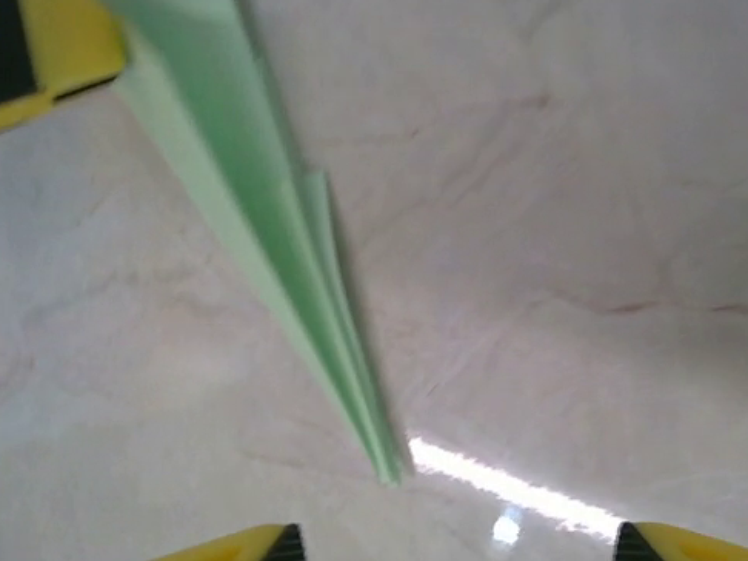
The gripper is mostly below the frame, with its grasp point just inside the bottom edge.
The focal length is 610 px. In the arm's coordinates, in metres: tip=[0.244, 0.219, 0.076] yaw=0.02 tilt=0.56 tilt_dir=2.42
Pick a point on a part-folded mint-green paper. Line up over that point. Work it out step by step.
Part-folded mint-green paper: at (196, 83)
Going straight down, the gripper lands at: (570, 440)
Offset right in the image ≈ -0.122 m
Offset up in the image ≈ 0.104 m
Image right, in the arm's axes = (cos(yaw), sin(yaw)) = (cos(0.02), sin(0.02)) = (1.000, 0.020)
Image up, in the arm's axes = (-sin(yaw), cos(yaw)) = (-0.020, 1.000)
Move = offset right × image right + offset up × image up = -0.122 × (1.000, 0.020) + 0.104 × (-0.020, 1.000) = (-0.124, 0.102) m
New position = tip + move = (0.244, 0.219) + (-0.124, 0.102) = (0.120, 0.321) m
Length of the move = √((-0.124)² + 0.102²) = 0.161 m
Lined up before moving (within 0.02 m)? 0.161 ≥ 0.02, so no
